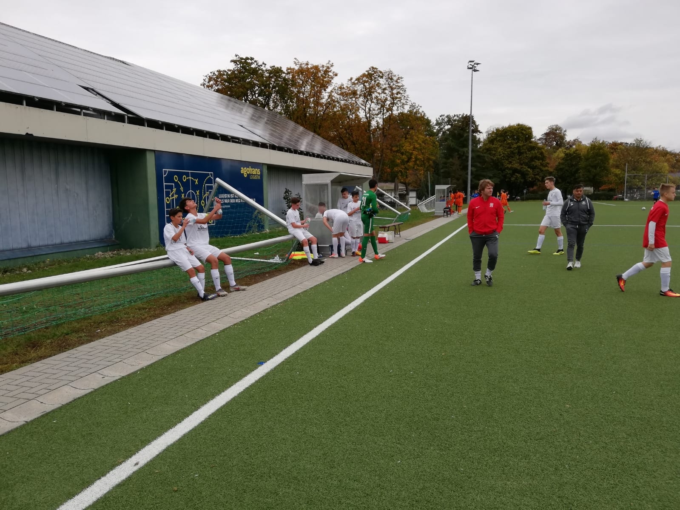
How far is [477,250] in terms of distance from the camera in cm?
883

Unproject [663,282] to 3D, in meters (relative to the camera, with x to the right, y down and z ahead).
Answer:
(5.05, 0.44, 7.56)

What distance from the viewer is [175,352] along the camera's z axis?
5.30 m

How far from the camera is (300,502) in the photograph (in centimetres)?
262

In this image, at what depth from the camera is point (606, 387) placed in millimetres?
4098

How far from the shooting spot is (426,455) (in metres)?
3.07

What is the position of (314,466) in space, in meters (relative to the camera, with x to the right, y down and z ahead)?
(-0.15, 1.30, 2.97)

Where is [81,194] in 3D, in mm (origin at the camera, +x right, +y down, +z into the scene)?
(-7489, -1752, 14000)

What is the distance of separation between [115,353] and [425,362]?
334cm

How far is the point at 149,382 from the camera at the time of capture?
445 cm

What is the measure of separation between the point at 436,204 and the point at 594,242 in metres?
20.1

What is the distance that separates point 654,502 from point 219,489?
236 cm

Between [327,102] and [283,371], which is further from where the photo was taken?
[327,102]

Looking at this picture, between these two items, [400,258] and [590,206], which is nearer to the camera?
[590,206]

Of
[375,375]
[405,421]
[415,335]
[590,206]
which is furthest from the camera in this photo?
[590,206]

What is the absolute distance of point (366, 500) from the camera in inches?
104

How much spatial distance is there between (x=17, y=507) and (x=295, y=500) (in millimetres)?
1530

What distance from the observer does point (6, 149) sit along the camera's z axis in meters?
11.8

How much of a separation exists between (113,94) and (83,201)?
4.05 m

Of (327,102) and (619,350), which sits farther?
(327,102)

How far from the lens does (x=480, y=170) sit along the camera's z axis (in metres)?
76.8

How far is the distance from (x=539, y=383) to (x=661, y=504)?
65.8 inches

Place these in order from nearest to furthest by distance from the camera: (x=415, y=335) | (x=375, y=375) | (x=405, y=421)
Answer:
(x=405, y=421) < (x=375, y=375) < (x=415, y=335)
